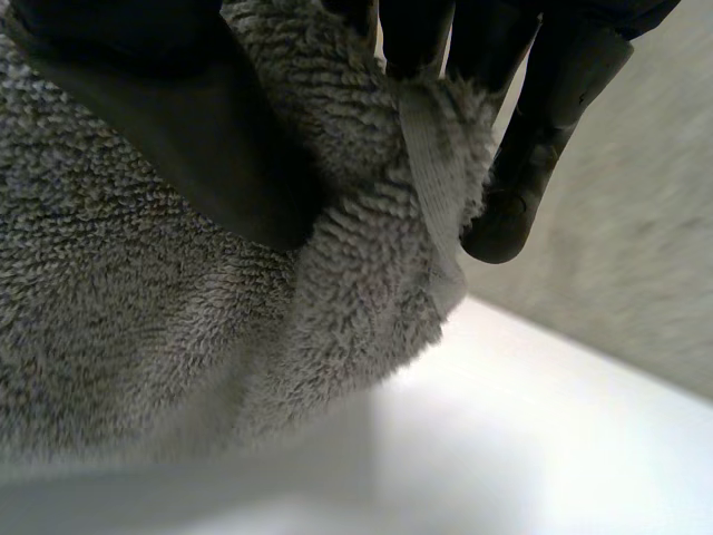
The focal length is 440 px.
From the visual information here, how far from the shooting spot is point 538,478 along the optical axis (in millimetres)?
275

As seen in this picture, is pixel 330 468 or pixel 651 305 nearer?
pixel 330 468

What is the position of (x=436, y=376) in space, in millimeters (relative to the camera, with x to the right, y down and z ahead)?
(70, 94, 366)

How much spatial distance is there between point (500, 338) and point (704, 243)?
220 millimetres

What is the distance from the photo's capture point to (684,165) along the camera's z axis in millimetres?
436

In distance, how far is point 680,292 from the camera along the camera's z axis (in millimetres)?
451

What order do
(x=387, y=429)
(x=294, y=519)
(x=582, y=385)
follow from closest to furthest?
(x=294, y=519), (x=387, y=429), (x=582, y=385)

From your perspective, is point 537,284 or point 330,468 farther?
point 537,284

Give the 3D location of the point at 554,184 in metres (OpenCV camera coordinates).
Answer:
(0.236, -0.093, 0.512)

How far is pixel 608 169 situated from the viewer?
477 mm

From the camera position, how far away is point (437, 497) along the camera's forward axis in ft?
0.788

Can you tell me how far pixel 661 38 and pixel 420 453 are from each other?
1.525 ft

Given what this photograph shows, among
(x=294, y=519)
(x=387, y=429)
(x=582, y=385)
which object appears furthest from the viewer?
(x=582, y=385)

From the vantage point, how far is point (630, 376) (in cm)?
46.3

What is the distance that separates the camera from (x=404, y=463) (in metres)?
0.259

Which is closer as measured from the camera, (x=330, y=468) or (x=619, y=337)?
(x=330, y=468)

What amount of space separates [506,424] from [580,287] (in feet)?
0.839

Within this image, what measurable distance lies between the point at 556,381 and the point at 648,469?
10.7cm

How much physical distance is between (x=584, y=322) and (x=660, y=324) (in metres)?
0.074

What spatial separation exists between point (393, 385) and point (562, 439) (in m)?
0.129

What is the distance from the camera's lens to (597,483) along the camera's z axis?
0.932ft

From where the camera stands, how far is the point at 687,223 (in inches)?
17.34

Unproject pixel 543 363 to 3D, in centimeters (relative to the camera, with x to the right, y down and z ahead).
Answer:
(19.2, 10.1, 44.1)
